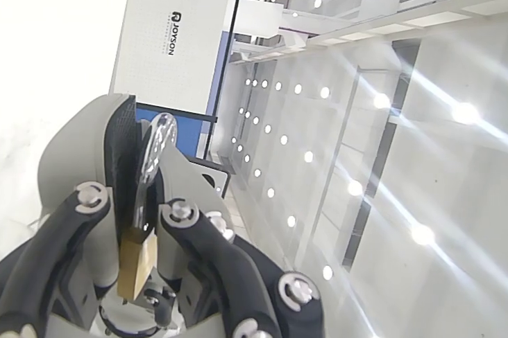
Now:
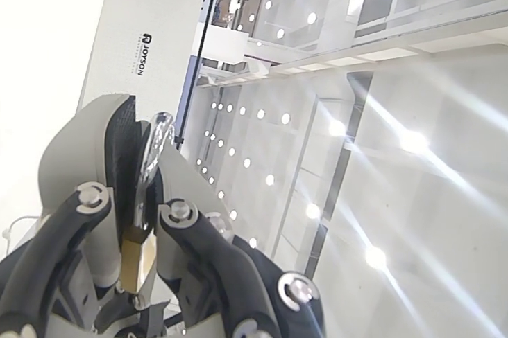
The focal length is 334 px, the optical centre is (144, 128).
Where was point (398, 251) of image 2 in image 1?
[446, 228]
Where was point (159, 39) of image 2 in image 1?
[189, 16]
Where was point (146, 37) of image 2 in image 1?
[175, 15]
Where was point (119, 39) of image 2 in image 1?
[148, 19]
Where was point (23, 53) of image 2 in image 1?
[52, 42]
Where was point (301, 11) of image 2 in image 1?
out of view
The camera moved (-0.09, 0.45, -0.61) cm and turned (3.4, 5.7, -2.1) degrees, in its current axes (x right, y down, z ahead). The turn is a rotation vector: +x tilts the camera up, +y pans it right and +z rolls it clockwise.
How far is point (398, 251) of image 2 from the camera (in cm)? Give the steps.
In image 1: (446, 228)
Lens distortion: too large to triangulate
Depth by eye ≈ 528.5 cm
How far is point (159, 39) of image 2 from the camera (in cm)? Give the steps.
In image 1: (189, 16)
Lens distortion: small
Corrected for the turn = (189, 16) rotated by (-3.4, -5.7, 2.1) degrees = (159, 40)
Disparity in y = 40 - 39 = 1 px, too small to triangulate
Depth by eye ≈ 306.8 cm
